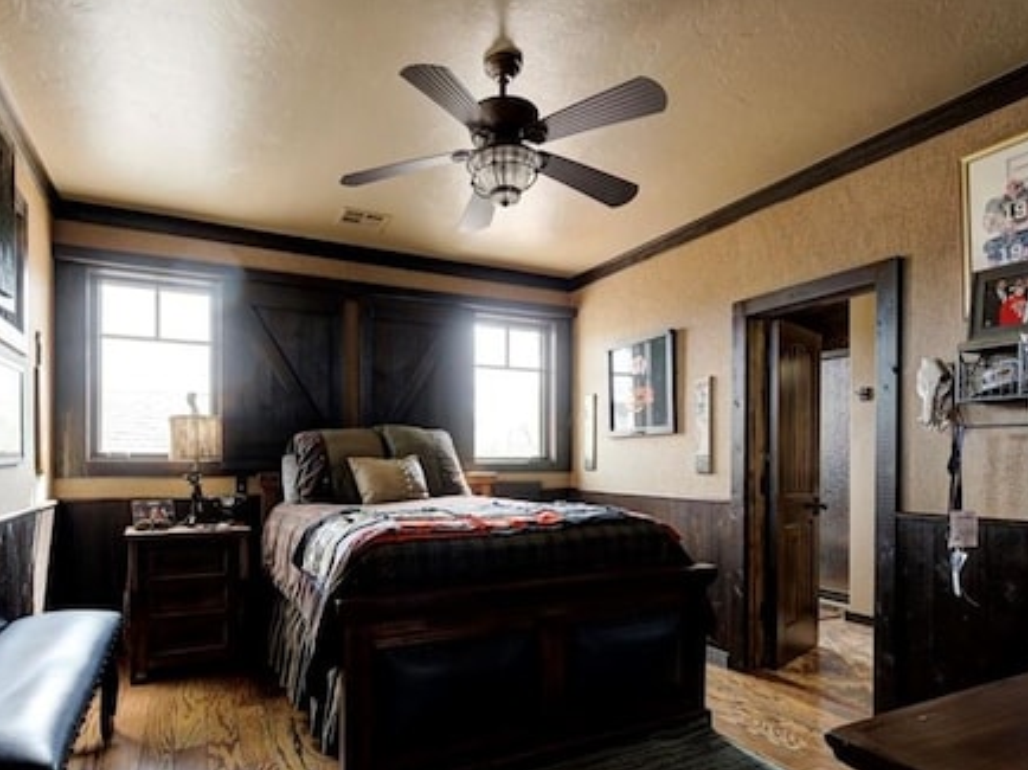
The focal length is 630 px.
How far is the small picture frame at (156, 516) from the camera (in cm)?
376.4
